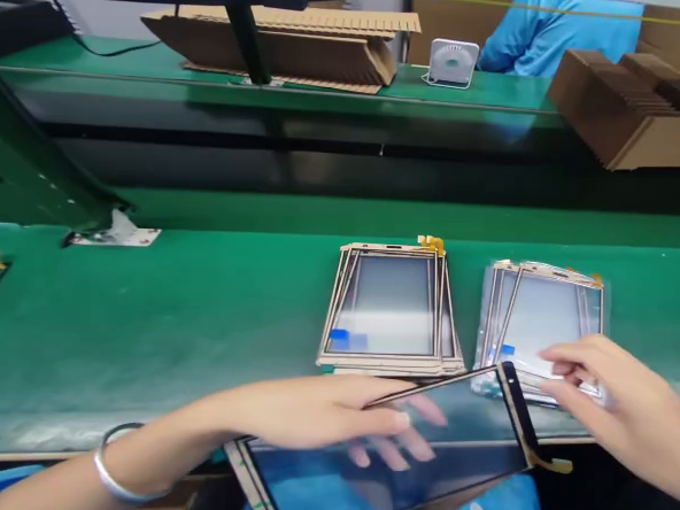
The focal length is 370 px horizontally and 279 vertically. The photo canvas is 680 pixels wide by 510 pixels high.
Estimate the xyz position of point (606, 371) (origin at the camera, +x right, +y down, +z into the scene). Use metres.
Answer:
(0.161, 0.097, 0.201)

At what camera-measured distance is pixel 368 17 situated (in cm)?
89.6

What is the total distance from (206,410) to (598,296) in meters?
0.460

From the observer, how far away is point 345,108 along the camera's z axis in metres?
1.158

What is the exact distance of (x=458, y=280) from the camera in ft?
1.633

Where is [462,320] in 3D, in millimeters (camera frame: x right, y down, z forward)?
(155, 112, 456)

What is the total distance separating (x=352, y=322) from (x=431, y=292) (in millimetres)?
106

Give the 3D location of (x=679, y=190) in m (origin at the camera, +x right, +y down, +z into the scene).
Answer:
(1.083, -0.266, 0.928)

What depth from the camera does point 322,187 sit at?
4.225ft

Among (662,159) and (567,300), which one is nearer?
(567,300)

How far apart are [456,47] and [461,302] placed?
3.123ft

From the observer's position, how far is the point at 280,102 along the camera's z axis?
1121 mm

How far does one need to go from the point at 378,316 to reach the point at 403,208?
0.358 metres

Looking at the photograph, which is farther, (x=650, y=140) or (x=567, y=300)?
(x=650, y=140)

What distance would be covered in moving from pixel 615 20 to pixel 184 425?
63.31 inches

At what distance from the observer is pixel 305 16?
35.18 inches

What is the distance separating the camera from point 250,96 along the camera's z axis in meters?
1.100

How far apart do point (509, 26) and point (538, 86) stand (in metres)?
0.280

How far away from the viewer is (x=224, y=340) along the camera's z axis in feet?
1.541

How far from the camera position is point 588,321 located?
412mm
